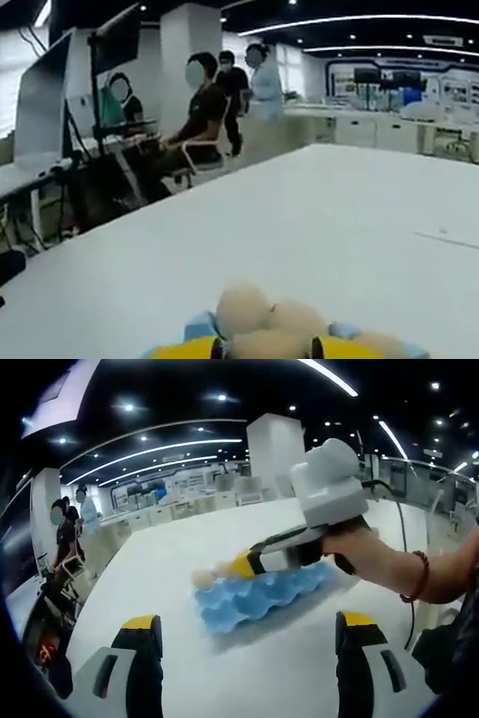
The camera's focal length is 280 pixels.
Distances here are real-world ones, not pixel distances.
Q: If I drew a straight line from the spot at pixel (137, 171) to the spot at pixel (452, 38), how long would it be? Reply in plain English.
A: The spot at pixel (452, 38) lies at a distance from the spot at pixel (137, 171) of about 5.97 metres.
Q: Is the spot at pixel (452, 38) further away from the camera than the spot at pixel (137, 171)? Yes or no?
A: yes
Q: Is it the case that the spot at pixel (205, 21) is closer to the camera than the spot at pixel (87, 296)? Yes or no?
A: no
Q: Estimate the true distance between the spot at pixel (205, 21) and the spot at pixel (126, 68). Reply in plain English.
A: The real-world distance between the spot at pixel (205, 21) and the spot at pixel (126, 68) is approximately 1.51 metres.
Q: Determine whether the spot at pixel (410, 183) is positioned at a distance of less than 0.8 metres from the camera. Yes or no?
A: yes
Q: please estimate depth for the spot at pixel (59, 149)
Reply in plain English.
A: The depth at the spot at pixel (59, 149) is 0.42 metres.
